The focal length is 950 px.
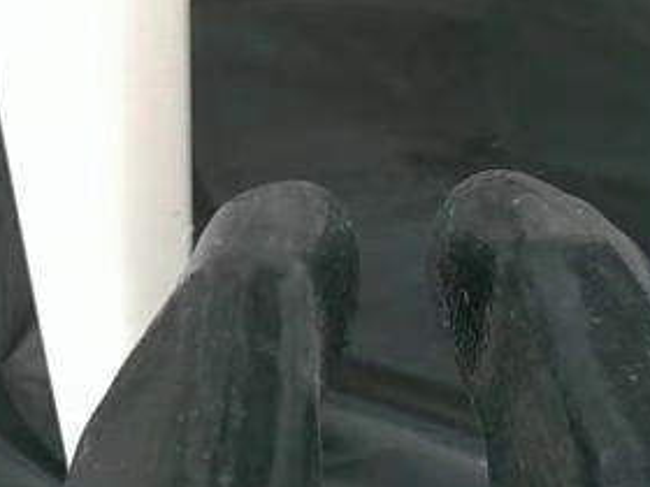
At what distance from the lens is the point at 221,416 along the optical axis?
0.207 ft

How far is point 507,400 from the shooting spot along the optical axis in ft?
0.247

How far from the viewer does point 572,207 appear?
85 millimetres

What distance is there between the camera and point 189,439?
0.063 metres

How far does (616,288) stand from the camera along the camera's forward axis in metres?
0.072

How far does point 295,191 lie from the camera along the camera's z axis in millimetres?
90
